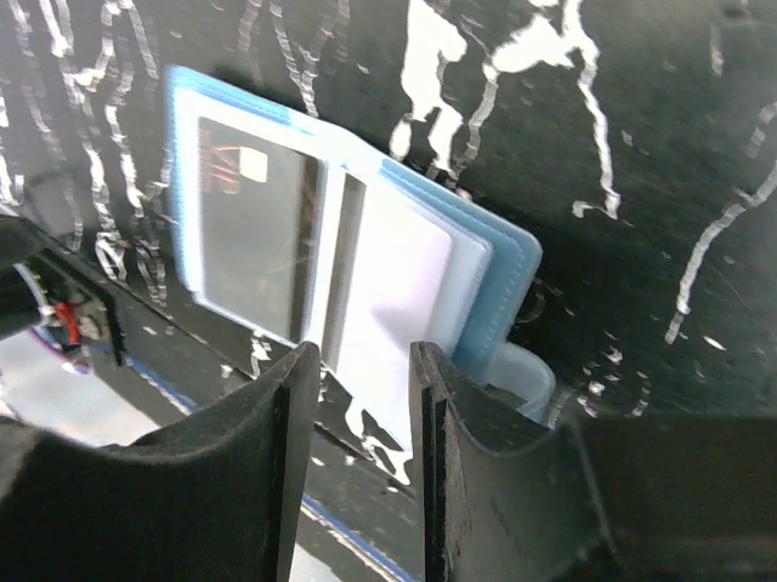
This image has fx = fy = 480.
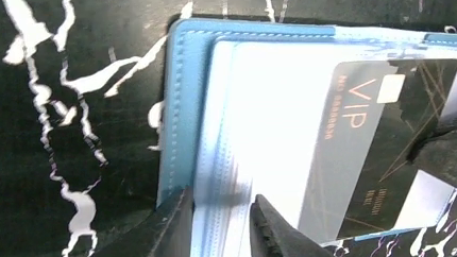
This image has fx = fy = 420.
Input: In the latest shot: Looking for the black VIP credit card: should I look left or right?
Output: Right
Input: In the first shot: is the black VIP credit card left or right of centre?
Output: Left
